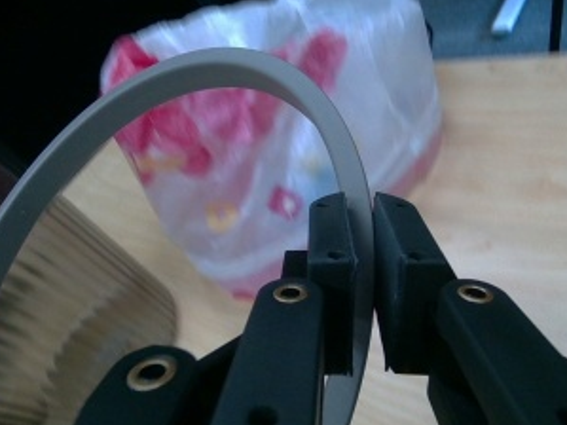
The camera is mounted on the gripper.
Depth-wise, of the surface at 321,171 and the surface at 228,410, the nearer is the surface at 228,410.
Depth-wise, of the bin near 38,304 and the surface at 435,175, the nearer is the bin near 38,304.
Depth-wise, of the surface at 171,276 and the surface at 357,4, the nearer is the surface at 357,4.
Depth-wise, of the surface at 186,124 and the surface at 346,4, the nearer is the surface at 186,124.
